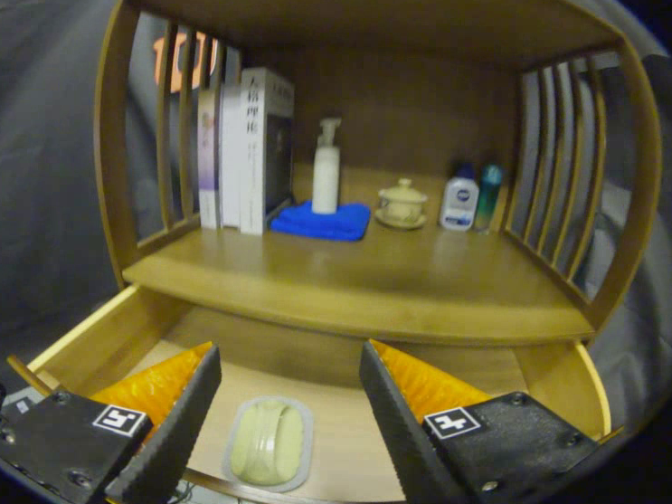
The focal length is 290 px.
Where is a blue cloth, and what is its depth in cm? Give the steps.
Pixel: (341, 226)
Opposite edges: (275, 218), (367, 223)
Size in the image = sqrt((367 - 275)^2 + (223 - 218)^2) = 92 px
Actual size ≈ 13.9 cm
Depth = focal length * actual size / size in the image = 290 * 13.9 / 92 = 43.8 cm
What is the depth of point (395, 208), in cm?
44.5
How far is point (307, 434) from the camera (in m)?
0.21
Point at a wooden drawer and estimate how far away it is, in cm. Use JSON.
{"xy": [293, 362], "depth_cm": 31.9}
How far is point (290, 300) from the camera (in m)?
0.26
